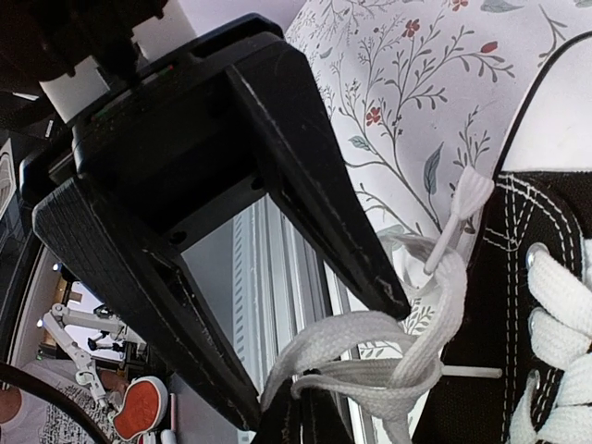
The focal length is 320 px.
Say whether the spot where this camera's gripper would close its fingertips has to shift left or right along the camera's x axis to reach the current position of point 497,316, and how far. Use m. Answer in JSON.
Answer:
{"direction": "right", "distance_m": 0.058}

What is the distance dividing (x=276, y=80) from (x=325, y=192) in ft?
0.108

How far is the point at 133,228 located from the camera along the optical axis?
0.083 meters

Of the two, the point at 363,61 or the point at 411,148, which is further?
the point at 363,61

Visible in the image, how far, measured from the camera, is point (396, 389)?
6.9 centimetres

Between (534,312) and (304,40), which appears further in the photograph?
(304,40)

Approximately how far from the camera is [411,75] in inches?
7.29

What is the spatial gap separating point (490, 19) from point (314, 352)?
191 millimetres

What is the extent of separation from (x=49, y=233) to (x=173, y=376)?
1.839ft

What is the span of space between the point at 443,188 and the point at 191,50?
12.7cm

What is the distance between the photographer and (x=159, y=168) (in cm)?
8.8

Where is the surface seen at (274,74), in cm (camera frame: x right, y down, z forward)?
(-0.6, -3.8, 7.7)

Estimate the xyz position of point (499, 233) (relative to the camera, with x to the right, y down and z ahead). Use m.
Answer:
(0.061, 0.004, 0.083)

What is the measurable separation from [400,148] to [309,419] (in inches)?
6.16

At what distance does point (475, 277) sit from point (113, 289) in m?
0.104

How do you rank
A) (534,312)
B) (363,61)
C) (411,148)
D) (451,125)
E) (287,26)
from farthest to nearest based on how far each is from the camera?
(287,26)
(363,61)
(411,148)
(451,125)
(534,312)

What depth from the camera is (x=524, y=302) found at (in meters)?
0.069

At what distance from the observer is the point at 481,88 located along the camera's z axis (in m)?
0.134

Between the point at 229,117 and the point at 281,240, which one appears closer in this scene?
the point at 229,117

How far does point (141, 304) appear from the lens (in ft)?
0.209

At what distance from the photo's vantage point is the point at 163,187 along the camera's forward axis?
0.314ft

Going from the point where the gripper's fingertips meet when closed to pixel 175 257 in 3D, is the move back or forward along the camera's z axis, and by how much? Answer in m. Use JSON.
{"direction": "forward", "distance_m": 0.019}

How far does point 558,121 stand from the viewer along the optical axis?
2.53 inches

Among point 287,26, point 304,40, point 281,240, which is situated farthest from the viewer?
point 287,26

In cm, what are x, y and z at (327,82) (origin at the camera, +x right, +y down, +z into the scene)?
(3.0, -13.5, 28.9)

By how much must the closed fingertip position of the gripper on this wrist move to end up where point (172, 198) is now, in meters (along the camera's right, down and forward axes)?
(-0.044, -0.060, 0.010)

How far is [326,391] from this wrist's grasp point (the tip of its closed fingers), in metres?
0.019
